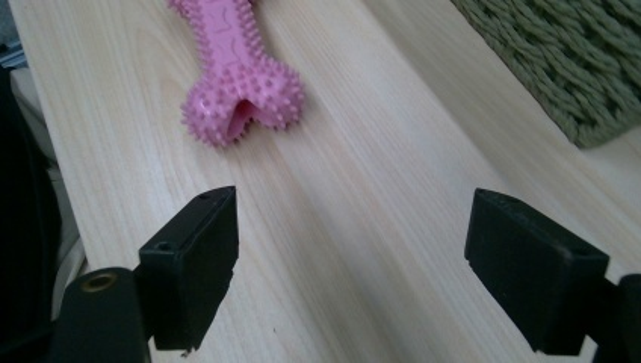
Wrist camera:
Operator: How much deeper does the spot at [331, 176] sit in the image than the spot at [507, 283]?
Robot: about 83 millimeters
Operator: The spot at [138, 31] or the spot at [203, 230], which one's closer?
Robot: the spot at [203, 230]
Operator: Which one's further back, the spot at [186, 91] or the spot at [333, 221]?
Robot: the spot at [186, 91]
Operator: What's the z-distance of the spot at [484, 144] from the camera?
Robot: about 161 millimeters
